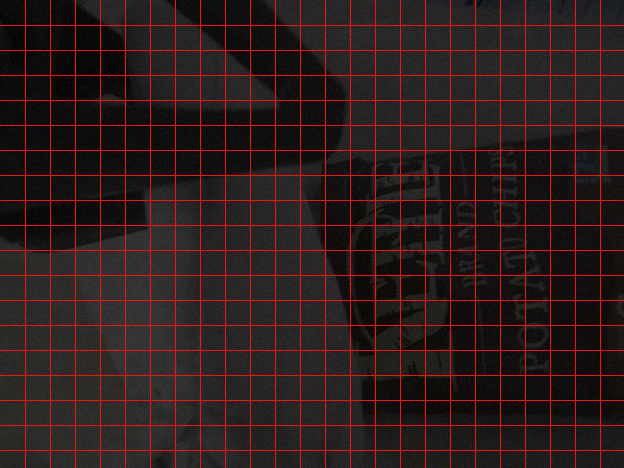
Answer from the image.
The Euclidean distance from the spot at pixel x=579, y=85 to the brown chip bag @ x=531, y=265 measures 16.4 centimetres.
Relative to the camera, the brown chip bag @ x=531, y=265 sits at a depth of 21.0 centimetres.
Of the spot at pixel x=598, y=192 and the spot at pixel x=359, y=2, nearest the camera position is the spot at pixel x=598, y=192.
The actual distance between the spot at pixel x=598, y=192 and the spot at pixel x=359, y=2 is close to 27.0 centimetres.
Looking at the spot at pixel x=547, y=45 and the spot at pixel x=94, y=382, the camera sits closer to the spot at pixel x=94, y=382.
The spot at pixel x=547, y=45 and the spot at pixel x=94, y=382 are 39.4 centimetres apart.
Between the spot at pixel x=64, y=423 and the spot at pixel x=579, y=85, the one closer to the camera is the spot at pixel x=64, y=423.
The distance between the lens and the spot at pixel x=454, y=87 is 33.4 centimetres.
